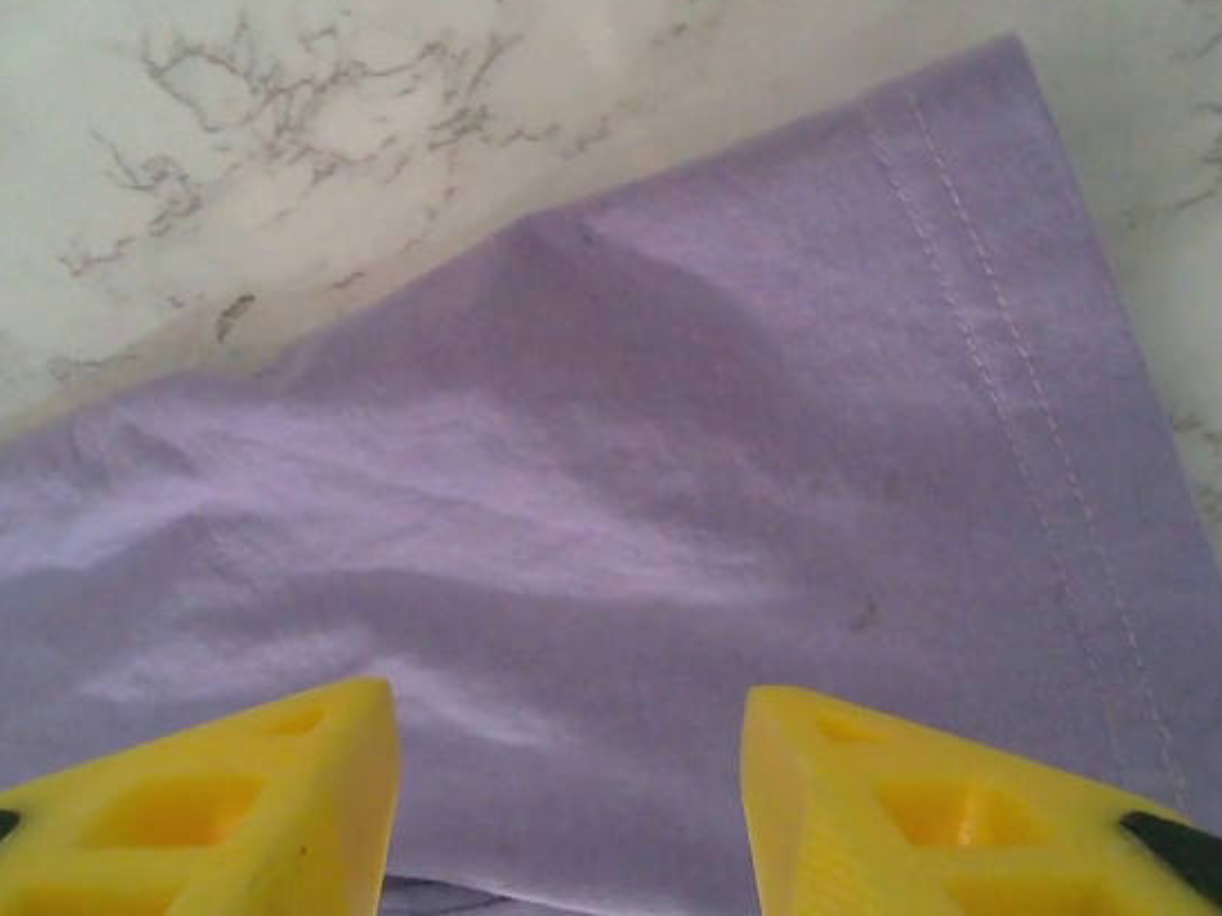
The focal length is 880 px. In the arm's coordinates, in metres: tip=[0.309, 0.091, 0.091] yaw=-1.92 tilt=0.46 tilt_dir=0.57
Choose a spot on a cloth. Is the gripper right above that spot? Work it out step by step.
Cloth: at (633, 494)
Where the gripper would land: (723, 524)
Error right in the image ≈ -0.016 m
Error up in the image ≈ 0.005 m
Image right, in the arm's axes = (cos(yaw), sin(yaw)) = (cos(-1.92), sin(-1.92)) = (-0.342, -0.940)
Image up, in the arm's axes = (-sin(yaw), cos(yaw)) = (0.940, -0.342)
Move = error right × image right + error up × image up = -0.016 × (-0.342, -0.940) + 0.005 × (0.940, -0.342) = (0.010, 0.013) m
Goal = tip + move = (0.309, 0.091) + (0.010, 0.013) = (0.319, 0.104) m
Length of the move = √(0.010² + 0.013²) = 0.016 m
Lined up (within 0.02 m)? 0.016 < 0.02, so yes
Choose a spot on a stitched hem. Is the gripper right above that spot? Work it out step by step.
Stitched hem: at (1013, 182)
Where the gripper would land: (723, 524)
Error right in the image ≈ 0.043 m
Error up in the image ≈ 0.059 m
Image right, in the arm's axes = (cos(yaw), sin(yaw)) = (cos(-1.92), sin(-1.92)) = (-0.342, -0.940)
Image up, in the arm's axes = (-sin(yaw), cos(yaw)) = (0.940, -0.342)
Move = error right × image right + error up × image up = 0.043 × (-0.342, -0.940) + 0.059 × (0.940, -0.342) = (0.041, -0.061) m
Goal = tip + move = (0.309, 0.091) + (0.041, -0.061) = (0.350, 0.030) m
Length of the move = √(0.041² + (-0.061)²) = 0.073 m
Lined up (within 0.02 m)? 0.073 ≥ 0.02, so no
